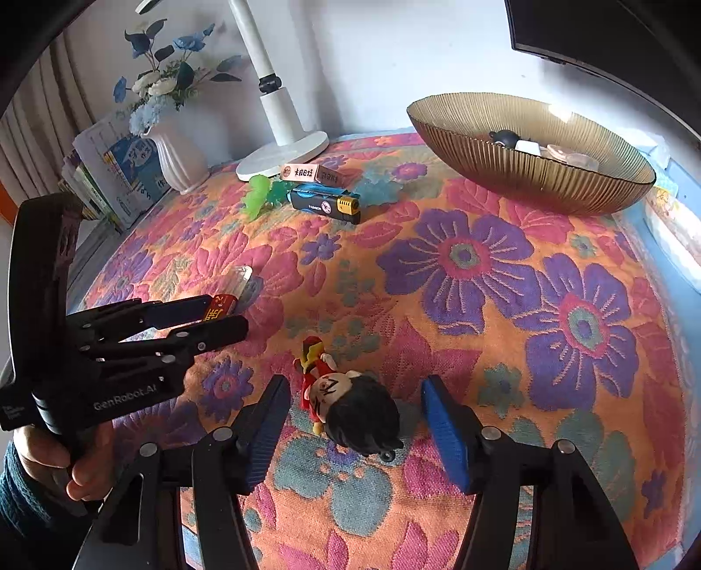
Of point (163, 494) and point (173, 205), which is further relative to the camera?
point (173, 205)

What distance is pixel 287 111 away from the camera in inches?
13.11

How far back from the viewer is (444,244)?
181 millimetres

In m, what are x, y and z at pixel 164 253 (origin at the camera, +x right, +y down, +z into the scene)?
(-0.247, -0.075, 0.285)

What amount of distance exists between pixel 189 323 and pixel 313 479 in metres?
0.154

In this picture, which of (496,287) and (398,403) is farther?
(496,287)

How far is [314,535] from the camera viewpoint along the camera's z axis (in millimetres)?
90

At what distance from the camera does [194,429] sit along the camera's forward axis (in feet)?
0.439

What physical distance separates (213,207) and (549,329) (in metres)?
0.402

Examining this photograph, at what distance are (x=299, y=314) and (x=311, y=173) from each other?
14.6 cm

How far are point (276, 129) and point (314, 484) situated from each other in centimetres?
46.4

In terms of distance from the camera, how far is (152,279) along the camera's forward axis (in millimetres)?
254

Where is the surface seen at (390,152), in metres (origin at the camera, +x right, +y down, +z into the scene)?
(0.048, -0.204, 0.303)

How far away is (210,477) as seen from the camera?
0.054 meters

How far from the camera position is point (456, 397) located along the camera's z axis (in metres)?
0.119

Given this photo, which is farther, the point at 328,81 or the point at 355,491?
the point at 328,81

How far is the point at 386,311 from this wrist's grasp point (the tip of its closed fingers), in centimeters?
5.0

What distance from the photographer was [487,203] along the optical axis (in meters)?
0.203

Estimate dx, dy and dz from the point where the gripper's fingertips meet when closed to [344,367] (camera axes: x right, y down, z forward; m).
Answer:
(-0.006, -0.006, 0.013)

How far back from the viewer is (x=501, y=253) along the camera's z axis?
0.165 meters

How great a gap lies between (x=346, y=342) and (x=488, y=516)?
119 millimetres

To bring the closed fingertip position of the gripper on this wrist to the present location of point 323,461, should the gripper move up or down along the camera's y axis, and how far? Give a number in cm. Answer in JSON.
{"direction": "down", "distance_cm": 3.4}

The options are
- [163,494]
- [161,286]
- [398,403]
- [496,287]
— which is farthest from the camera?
[161,286]

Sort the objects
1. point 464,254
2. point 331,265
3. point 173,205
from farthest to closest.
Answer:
point 173,205, point 331,265, point 464,254

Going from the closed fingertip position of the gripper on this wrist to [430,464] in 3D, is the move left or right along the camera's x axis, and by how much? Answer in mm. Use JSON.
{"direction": "right", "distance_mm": 33}

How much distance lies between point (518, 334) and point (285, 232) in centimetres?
20.6

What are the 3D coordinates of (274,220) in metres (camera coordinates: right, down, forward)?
(-0.080, -0.092, 0.255)
